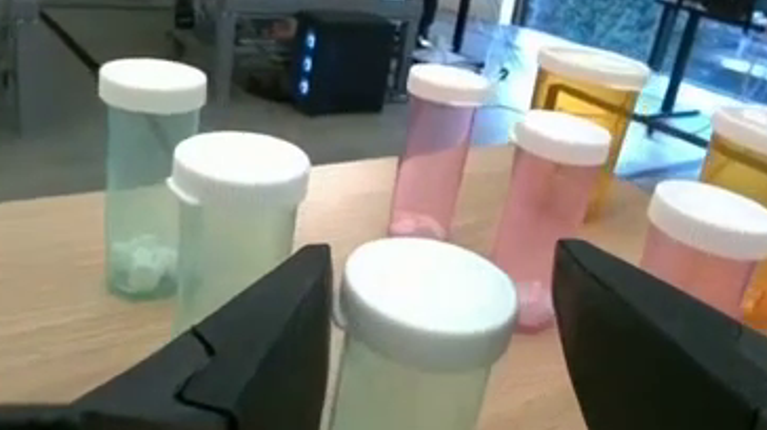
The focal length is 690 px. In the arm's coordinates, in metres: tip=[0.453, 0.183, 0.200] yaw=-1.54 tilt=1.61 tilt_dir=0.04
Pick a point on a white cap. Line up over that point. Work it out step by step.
White cap: at (426, 296)
Going straight down, the gripper lands at: (443, 273)
Gap right in the picture ≈ -0.003 m
Gap up in the picture ≈ -0.008 m
Picture right, in the arm's axes = (cos(yaw), sin(yaw)) = (cos(-1.54), sin(-1.54)) = (0.031, -1.000)
Picture up, in the arm's axes = (-sin(yaw), cos(yaw)) = (1.000, 0.031)
Move = gap right * picture right + gap up * picture up = -0.003 * (0.031, -1.000) + (-0.008) * (1.000, 0.031) = (-0.008, 0.003) m
Goal = tip + move = (0.453, 0.183) + (-0.008, 0.003) = (0.445, 0.186) m
Length of the move = sqrt((-0.008)^2 + 0.003^2) = 0.009 m
Already lined up (within 0.02 m)? 0.009 < 0.02, so yes
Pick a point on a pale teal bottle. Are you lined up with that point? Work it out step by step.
Pale teal bottle: at (150, 87)
Going straight down, the gripper lands at: (443, 273)
Gap right in the picture ≈ -0.070 m
Gap up in the picture ≈ 0.068 m
Picture right, in the arm's axes = (cos(yaw), sin(yaw)) = (cos(-1.54), sin(-1.54)) = (0.031, -1.000)
Picture up, in the arm's axes = (-sin(yaw), cos(yaw)) = (1.000, 0.031)
Move = gap right * picture right + gap up * picture up = -0.070 * (0.031, -1.000) + 0.068 * (1.000, 0.031) = (0.066, 0.072) m
Goal = tip + move = (0.453, 0.183) + (0.066, 0.072) = (0.519, 0.255) m
Length of the move = sqrt(0.066^2 + 0.072^2) = 0.098 m
Lined up (within 0.02 m)? 0.098 >= 0.02, so no
